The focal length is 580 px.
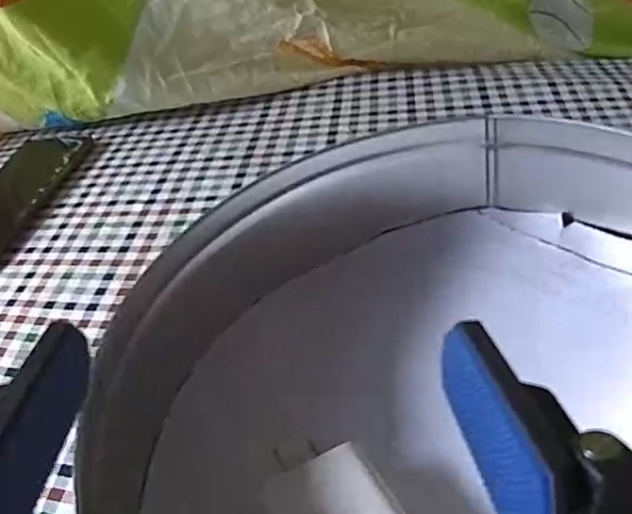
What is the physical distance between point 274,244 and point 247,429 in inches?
3.34

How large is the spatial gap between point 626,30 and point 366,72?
0.229 m

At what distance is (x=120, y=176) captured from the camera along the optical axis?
390 mm

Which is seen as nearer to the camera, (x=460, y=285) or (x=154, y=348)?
(x=154, y=348)

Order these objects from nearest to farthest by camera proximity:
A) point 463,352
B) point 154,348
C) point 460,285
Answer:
point 463,352 < point 154,348 < point 460,285

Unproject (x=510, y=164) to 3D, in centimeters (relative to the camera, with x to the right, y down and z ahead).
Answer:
(9.4, -4.2, 26.5)

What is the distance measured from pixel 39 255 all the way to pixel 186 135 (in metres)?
0.152

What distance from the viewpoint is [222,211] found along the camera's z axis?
0.764 ft

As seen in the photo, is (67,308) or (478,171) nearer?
(478,171)

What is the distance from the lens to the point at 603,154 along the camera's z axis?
23.5 cm

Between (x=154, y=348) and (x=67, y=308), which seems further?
(x=67, y=308)

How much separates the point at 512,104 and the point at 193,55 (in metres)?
0.245

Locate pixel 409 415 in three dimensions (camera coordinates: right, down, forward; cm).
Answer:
(3.6, 6.0, 21.1)

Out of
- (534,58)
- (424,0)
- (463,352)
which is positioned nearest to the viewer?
(463,352)

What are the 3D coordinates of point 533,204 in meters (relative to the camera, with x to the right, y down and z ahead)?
(0.109, -0.024, 0.274)

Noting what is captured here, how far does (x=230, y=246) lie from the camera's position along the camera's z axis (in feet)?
0.790

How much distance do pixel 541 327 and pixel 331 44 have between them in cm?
28.8

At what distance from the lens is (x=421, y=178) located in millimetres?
271

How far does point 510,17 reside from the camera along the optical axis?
0.409 meters

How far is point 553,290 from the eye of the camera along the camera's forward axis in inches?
9.64

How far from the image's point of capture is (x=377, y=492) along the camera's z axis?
167 millimetres

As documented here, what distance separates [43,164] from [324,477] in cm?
34.3

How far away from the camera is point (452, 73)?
437 millimetres
